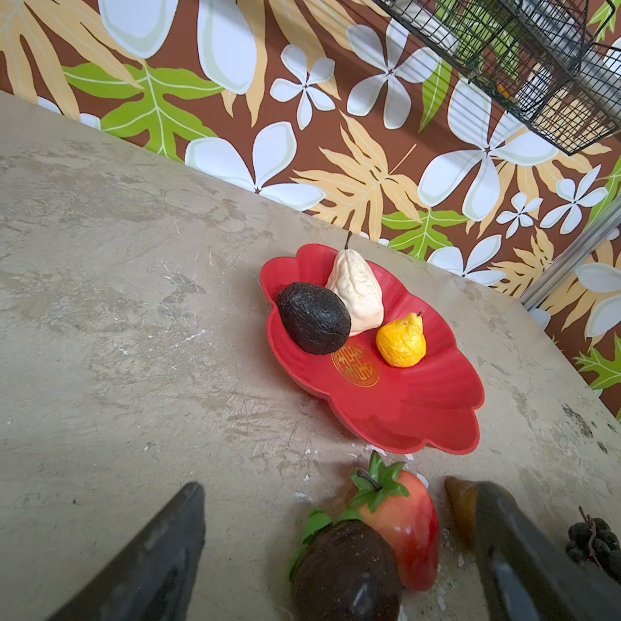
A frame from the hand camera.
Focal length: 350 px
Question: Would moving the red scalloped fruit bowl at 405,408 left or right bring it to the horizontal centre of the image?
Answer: Left.

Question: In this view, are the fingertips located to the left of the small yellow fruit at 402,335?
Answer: Yep.

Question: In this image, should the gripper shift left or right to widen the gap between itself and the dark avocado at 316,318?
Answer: Right.

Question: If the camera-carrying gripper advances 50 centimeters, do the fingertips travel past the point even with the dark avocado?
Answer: Yep.

